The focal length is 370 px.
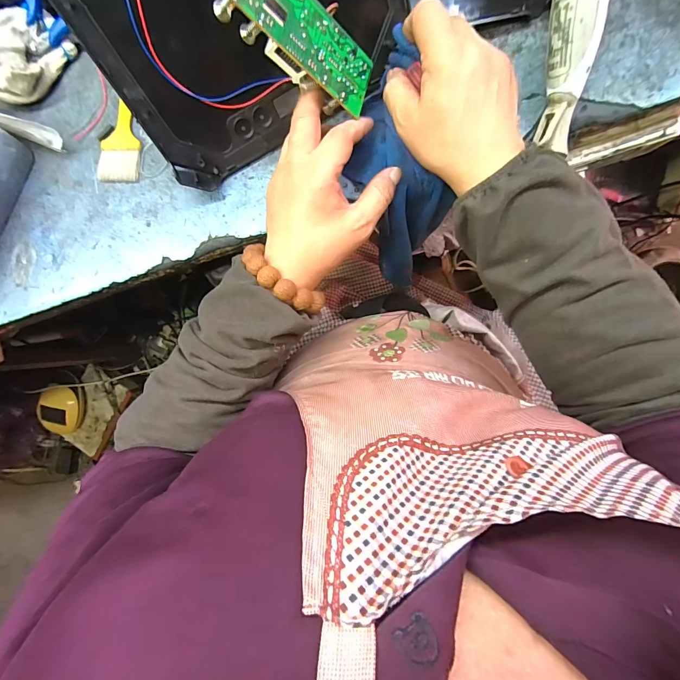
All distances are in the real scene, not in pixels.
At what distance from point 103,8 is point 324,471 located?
1.191 ft

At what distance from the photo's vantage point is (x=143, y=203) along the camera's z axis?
1.184 feet

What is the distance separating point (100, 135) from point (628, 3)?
1.724 feet

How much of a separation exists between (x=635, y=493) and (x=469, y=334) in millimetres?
306

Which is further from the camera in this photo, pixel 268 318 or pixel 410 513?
pixel 268 318

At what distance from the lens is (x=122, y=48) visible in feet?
0.87

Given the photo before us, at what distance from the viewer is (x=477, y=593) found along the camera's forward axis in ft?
0.59

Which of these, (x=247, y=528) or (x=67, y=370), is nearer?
(x=247, y=528)

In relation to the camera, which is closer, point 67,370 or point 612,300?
point 612,300

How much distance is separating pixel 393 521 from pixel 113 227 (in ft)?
1.23

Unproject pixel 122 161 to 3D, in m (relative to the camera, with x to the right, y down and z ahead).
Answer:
(-0.226, -0.186, 0.358)

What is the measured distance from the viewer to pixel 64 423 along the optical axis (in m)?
1.05

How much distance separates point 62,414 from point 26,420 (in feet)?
0.36

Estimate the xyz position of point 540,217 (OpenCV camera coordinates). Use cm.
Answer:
(14.8, -9.3, 28.3)

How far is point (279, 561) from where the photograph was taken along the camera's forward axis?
0.17 metres

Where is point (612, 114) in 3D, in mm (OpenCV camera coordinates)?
(243, -204, 340)

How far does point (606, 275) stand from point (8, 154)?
1.818ft

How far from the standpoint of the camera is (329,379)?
320 millimetres

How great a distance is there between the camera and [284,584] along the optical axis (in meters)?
0.17

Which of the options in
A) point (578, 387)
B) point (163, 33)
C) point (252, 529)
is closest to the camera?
point (252, 529)

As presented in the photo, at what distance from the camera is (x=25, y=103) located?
1.170ft

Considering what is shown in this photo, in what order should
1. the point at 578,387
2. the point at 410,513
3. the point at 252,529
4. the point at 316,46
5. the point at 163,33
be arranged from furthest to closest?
the point at 163,33, the point at 578,387, the point at 316,46, the point at 410,513, the point at 252,529

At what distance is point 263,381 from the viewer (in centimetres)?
35.1
